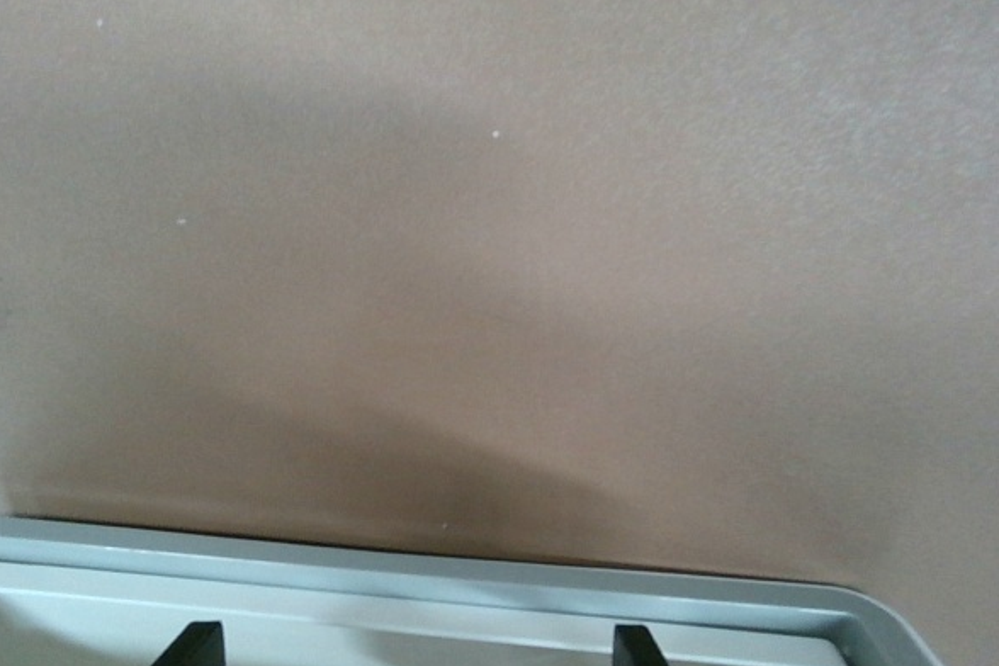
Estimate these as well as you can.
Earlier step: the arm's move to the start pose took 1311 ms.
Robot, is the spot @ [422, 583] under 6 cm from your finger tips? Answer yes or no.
Yes.

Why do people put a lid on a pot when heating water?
The lid keeps heat in, so the water boils sooner.

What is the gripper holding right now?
Nothing that can be seen

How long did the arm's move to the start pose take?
1311 ms

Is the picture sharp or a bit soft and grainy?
A bit soft and grainy

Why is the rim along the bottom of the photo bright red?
The rim isn't red; it is a pale grey.

